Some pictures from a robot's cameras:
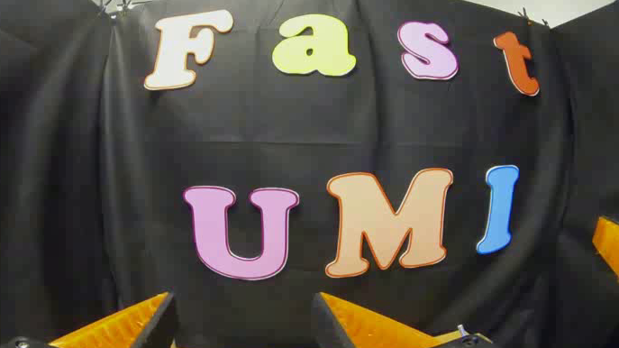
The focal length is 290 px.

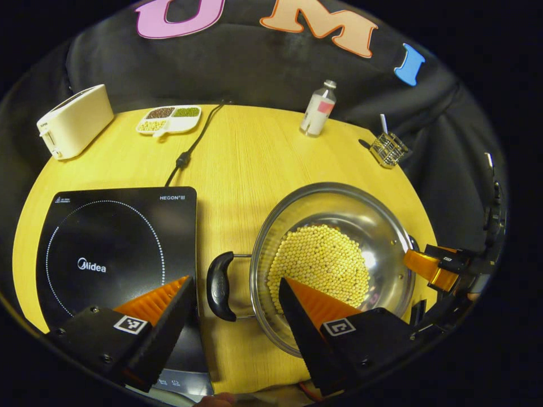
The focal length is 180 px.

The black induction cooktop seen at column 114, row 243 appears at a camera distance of 14 cm.
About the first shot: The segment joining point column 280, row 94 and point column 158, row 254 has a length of 61 cm.
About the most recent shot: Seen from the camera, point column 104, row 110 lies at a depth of 27 cm.
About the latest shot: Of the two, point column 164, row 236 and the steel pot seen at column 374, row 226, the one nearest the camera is point column 164, row 236.
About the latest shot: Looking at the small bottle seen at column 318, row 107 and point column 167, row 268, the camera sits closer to point column 167, row 268.
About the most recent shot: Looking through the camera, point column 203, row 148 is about 33 cm away.
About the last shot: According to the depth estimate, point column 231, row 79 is 37 cm from the camera.
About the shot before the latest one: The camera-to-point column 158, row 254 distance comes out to 69 cm.
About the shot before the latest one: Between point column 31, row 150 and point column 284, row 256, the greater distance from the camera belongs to point column 284, row 256.
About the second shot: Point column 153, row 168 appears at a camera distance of 27 cm.
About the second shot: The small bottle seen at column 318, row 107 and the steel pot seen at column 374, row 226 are 33 cm apart.
